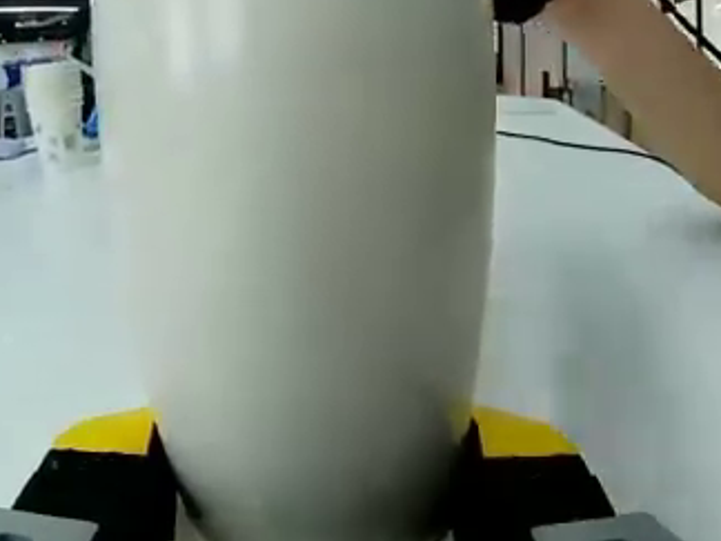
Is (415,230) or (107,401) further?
(107,401)

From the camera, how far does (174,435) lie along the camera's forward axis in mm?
77

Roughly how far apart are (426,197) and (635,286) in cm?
20.3

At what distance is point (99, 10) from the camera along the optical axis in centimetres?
5.4

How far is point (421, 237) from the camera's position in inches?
2.47

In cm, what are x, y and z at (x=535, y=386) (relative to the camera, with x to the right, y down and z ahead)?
(6.1, 4.2, 15.5)

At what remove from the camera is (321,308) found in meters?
0.06

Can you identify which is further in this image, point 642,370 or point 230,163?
point 642,370

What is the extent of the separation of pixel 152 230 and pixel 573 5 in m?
0.21

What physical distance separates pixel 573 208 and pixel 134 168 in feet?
1.08

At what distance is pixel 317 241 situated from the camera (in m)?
0.06

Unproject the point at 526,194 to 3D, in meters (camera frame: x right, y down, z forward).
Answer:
(0.134, -0.057, 0.361)

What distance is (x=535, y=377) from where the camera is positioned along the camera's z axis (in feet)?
0.52

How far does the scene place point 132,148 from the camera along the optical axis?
0.06 meters

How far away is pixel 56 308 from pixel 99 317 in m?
0.03

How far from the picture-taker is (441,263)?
66 mm

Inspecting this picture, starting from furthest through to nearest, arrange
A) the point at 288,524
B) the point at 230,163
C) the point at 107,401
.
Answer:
the point at 107,401 > the point at 288,524 > the point at 230,163

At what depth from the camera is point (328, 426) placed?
6.8cm

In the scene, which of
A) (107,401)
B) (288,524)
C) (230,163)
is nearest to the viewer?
(230,163)

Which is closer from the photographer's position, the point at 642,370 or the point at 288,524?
the point at 288,524

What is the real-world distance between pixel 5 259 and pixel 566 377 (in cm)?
32.3

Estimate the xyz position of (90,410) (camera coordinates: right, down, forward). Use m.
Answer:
(-0.092, 0.052, 0.140)

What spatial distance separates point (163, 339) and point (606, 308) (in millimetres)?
193
